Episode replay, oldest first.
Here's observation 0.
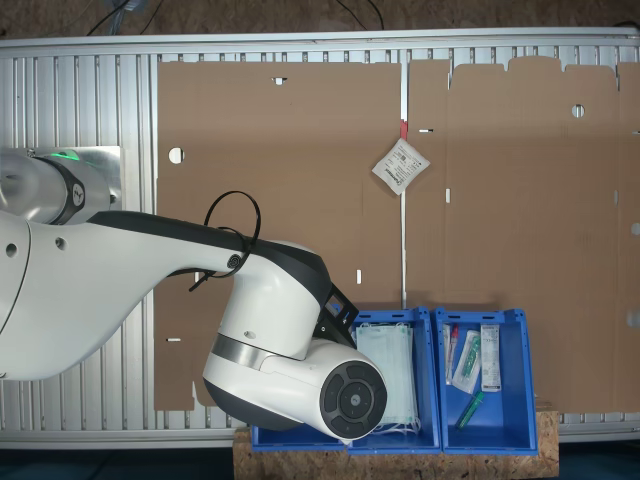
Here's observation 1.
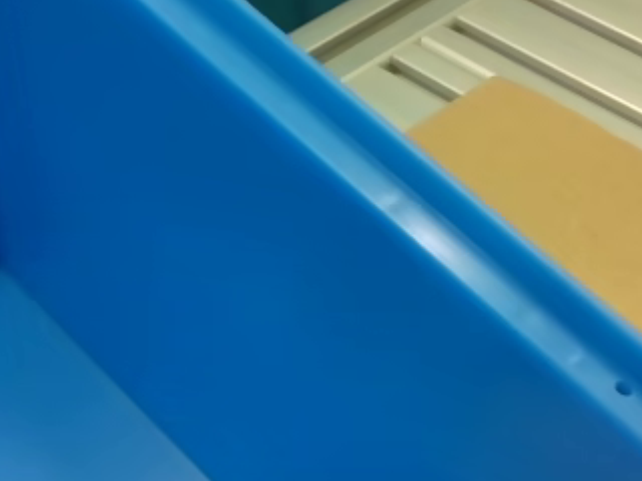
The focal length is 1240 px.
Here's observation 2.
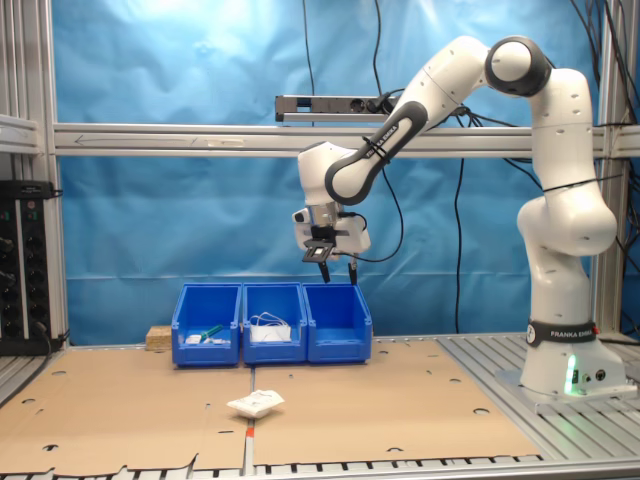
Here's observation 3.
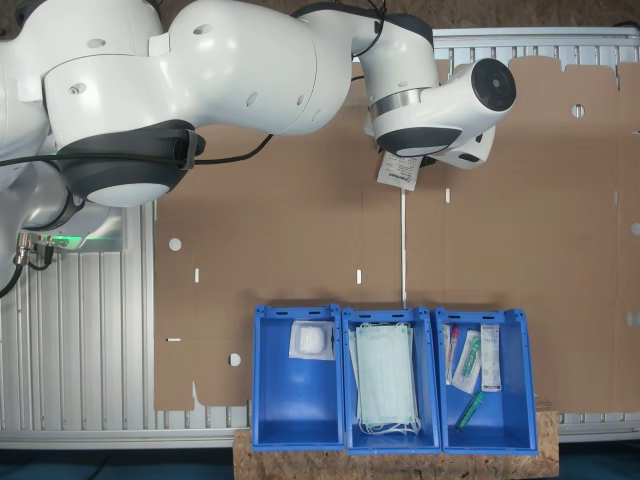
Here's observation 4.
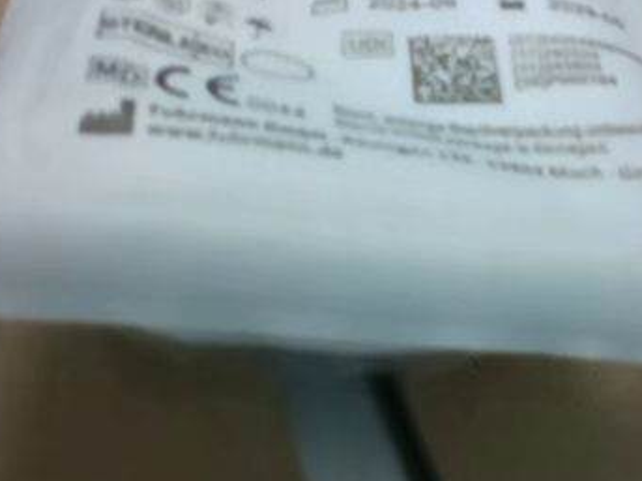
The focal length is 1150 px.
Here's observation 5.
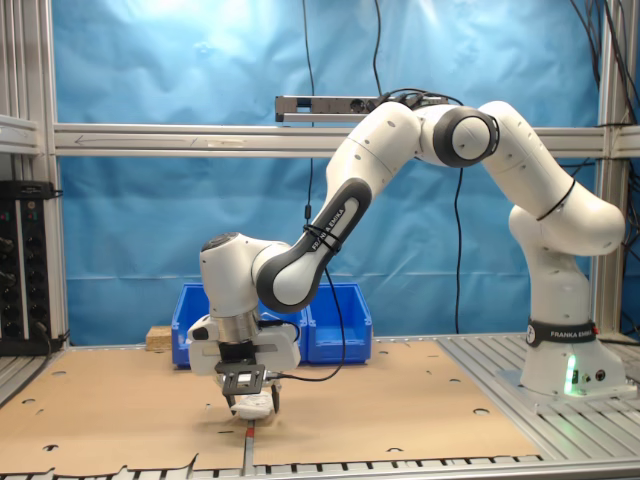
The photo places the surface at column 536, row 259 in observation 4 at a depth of 4 inches.
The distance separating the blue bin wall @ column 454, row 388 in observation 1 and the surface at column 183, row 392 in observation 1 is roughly 4 inches.
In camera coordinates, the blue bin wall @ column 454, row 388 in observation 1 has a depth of 8 inches.
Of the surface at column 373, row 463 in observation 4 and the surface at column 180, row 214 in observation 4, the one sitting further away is the surface at column 373, row 463 in observation 4.
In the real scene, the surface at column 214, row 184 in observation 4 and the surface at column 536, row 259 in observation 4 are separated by 1 inch, point to point.
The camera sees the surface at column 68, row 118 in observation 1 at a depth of 10 inches.
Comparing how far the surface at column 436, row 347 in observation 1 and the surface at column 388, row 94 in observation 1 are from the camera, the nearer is the surface at column 436, row 347 in observation 1.
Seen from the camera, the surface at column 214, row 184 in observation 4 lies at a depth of 3 inches.
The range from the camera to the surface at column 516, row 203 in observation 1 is 16 inches.
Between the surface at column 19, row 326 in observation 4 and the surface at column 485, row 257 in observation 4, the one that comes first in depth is the surface at column 485, row 257 in observation 4.
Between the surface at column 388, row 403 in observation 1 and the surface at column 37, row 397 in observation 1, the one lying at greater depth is the surface at column 37, row 397 in observation 1.
